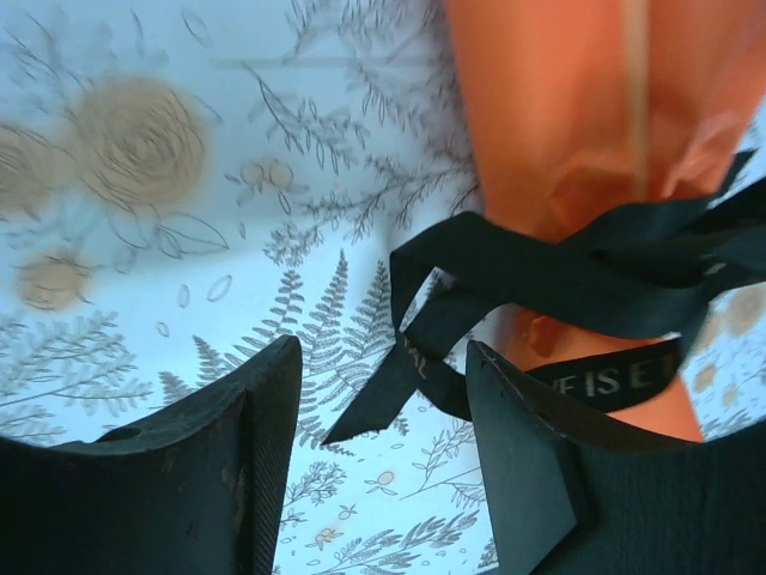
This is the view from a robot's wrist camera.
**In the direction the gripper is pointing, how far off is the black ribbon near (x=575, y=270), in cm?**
I'd say 1.7 cm.

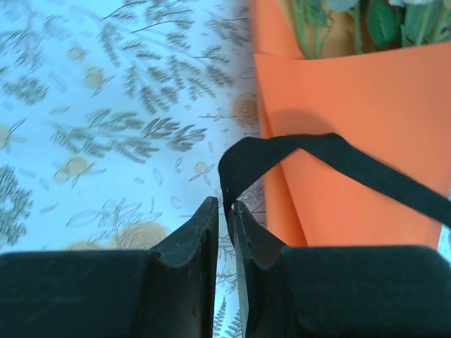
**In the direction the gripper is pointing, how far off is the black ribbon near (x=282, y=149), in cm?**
I'd say 4.6 cm.

